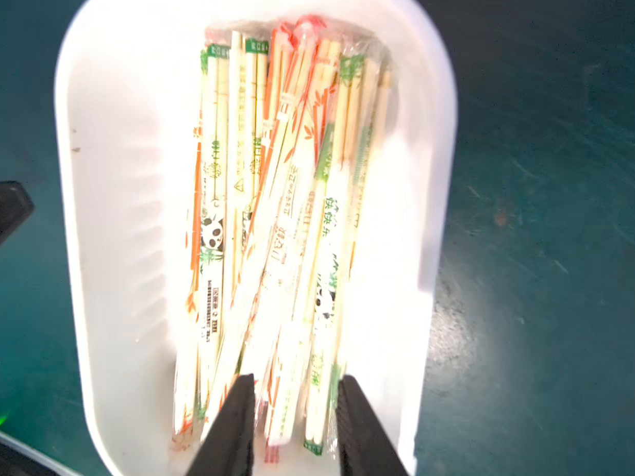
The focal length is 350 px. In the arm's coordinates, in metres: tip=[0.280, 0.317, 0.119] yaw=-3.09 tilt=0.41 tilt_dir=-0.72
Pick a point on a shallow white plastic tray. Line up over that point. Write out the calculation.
Shallow white plastic tray: pixel (128, 78)
Going straight down, the gripper lands at: (340, 283)
Offset right in the picture: about -0.105 m
Offset up in the picture: about 0.096 m
Picture right, in the arm's axes = (cos(yaw), sin(yaw)) = (cos(-3.09), sin(-3.09)) = (-0.999, -0.052)
Picture up, in the arm's axes = (-sin(yaw), cos(yaw)) = (0.052, -0.999)
Move = offset right * picture right + offset up * picture up = -0.105 * (-0.999, -0.052) + 0.096 * (0.052, -0.999) = (0.110, -0.090) m
New position = tip + move = (0.280, 0.317) + (0.110, -0.090) = (0.390, 0.227) m
Distance to move = sqrt(0.110^2 + (-0.090)^2) = 0.142 m
Lined up before the move (within 0.02 m)? 0.142 >= 0.02, so no
